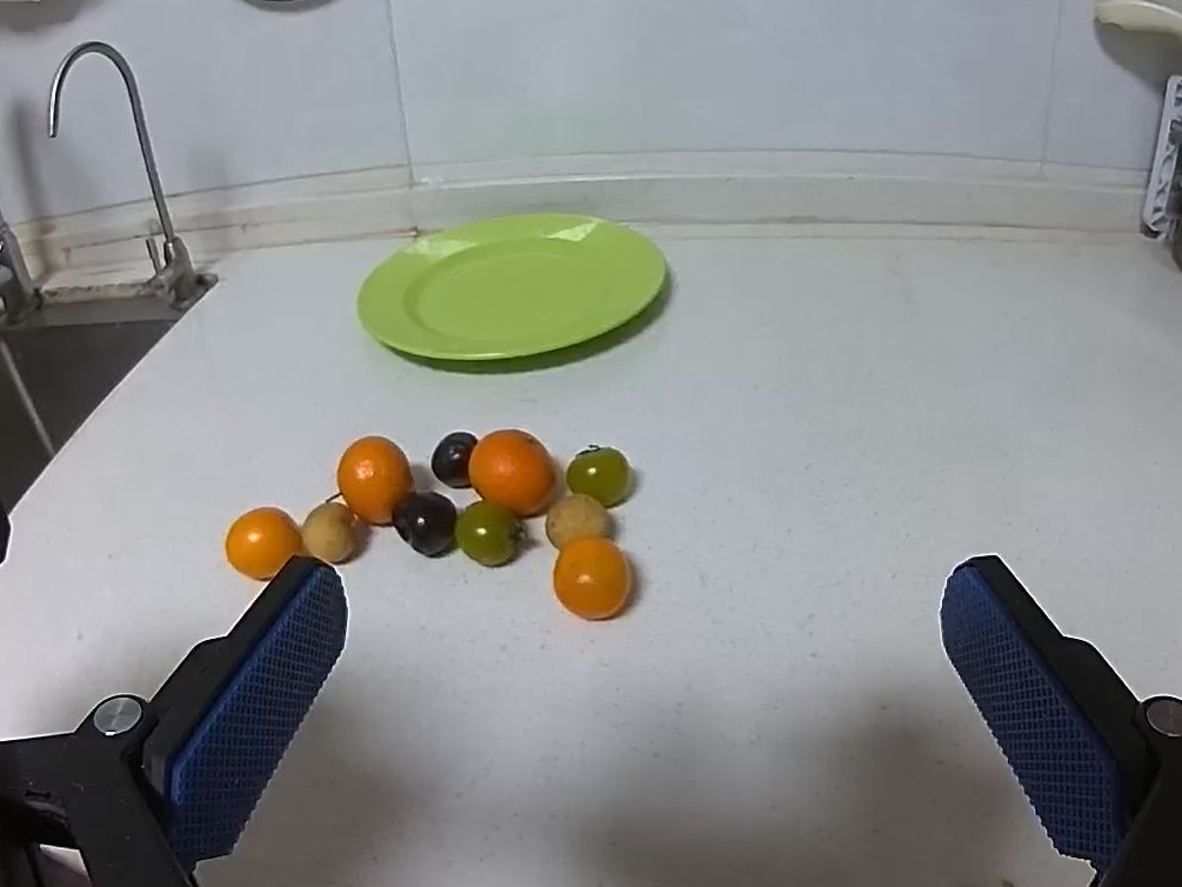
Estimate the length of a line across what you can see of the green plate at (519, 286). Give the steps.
Actual size ≈ 21.4 cm
Edge pixels: (360, 319), (661, 256)
Size in pixels = √((661 − 360)² + (319 − 256)²) = 308 px
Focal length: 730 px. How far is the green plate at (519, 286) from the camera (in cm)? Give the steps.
Depth = focal length × actual size / size in pixels = 730 × 21.4 / 308 = 50.7 cm
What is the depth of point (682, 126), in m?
0.589
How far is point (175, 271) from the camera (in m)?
0.548
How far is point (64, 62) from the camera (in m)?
0.375
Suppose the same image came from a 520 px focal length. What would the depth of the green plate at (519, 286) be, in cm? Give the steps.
Depth = focal length × actual size / size in pixels = 520 × 21.4 / 308 = 36.1 cm
